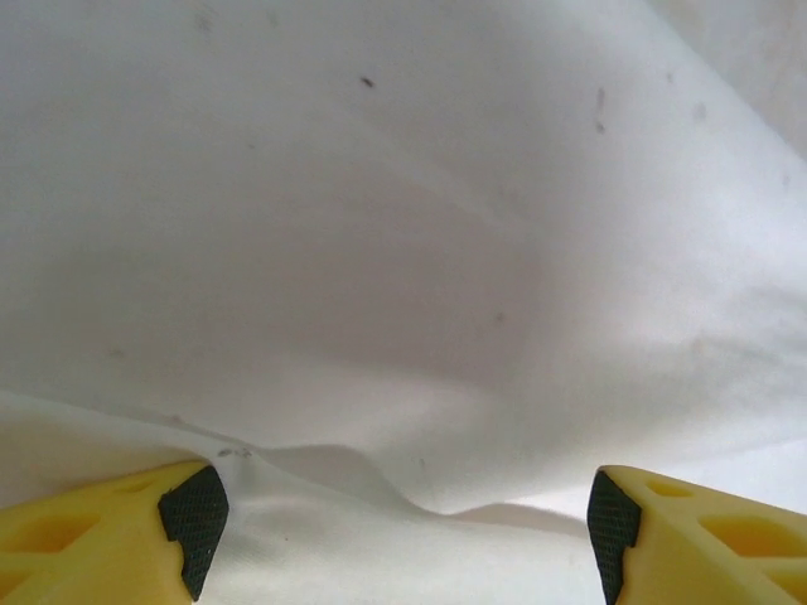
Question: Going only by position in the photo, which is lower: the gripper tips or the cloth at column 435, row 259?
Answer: the gripper tips

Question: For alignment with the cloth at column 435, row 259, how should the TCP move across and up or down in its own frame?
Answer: right 0.7 cm, up 3.7 cm

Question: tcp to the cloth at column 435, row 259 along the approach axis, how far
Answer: ~2.3 cm

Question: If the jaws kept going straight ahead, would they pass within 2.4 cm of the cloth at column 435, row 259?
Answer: no

